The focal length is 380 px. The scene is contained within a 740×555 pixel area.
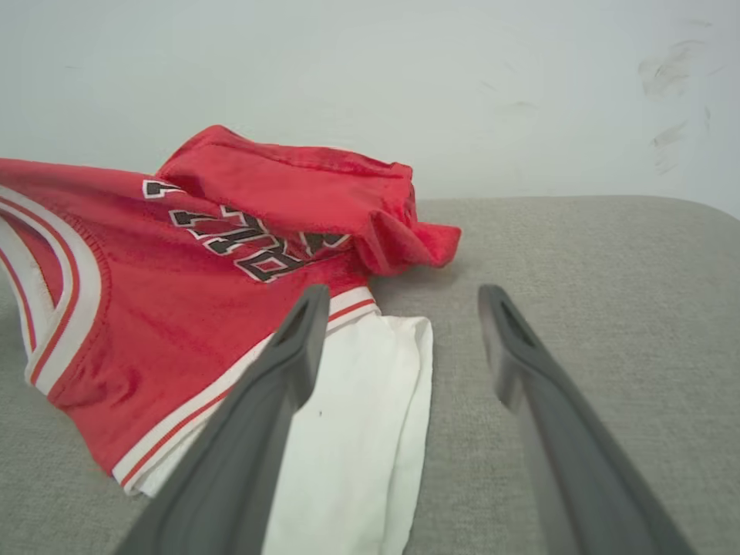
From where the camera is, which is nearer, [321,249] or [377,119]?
[321,249]

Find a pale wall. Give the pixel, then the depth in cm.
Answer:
(449, 93), 51.4 cm

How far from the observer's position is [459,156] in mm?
559

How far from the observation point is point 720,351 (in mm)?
207

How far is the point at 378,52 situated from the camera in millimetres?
499

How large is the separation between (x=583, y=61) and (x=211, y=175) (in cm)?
49.6

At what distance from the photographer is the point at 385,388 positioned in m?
0.200

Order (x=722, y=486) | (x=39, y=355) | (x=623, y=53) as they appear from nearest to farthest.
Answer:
(x=722, y=486), (x=39, y=355), (x=623, y=53)

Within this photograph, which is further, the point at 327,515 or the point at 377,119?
the point at 377,119

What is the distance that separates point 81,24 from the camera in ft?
1.752

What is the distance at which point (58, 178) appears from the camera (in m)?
0.222

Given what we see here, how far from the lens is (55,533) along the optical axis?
0.172 metres

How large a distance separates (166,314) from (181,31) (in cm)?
47.7

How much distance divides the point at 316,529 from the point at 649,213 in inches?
15.92

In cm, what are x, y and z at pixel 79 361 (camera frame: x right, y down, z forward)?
(-15.9, 4.6, 21.6)

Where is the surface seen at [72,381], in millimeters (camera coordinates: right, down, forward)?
(-161, 56, 213)

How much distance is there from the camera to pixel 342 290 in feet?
0.805

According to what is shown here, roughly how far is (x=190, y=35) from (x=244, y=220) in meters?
0.442
